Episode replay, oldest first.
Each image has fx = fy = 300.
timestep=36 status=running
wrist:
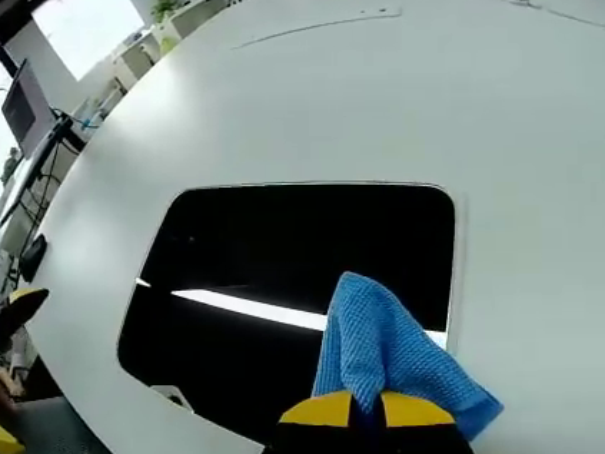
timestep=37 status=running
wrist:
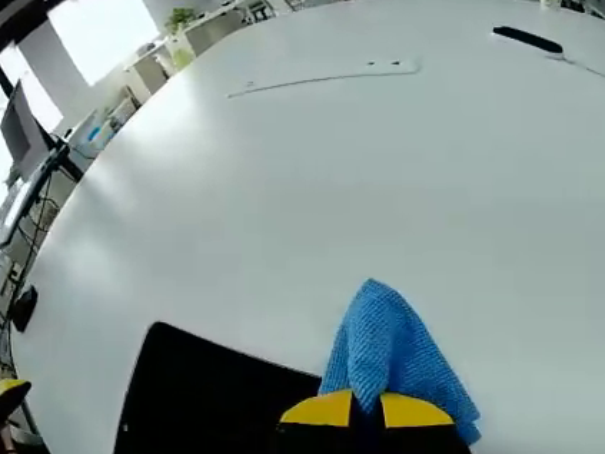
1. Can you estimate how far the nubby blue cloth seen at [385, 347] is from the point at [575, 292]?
13.0 centimetres
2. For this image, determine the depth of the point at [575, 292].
11.9 centimetres
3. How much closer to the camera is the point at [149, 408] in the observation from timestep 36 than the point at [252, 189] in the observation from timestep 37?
11.4 centimetres
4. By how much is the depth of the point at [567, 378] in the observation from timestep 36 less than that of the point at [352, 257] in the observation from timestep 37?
10.8 centimetres
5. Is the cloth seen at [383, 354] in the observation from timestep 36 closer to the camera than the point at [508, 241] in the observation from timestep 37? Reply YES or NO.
YES
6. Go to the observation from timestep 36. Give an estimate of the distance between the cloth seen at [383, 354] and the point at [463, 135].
16.0 centimetres
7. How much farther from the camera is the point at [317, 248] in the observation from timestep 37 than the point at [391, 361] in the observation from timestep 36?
10.7 centimetres
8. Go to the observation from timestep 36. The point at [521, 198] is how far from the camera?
14.1 centimetres
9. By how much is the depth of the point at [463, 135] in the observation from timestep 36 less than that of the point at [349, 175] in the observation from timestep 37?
5.9 centimetres
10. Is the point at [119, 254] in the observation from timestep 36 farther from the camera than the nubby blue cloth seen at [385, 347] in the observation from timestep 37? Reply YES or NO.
YES
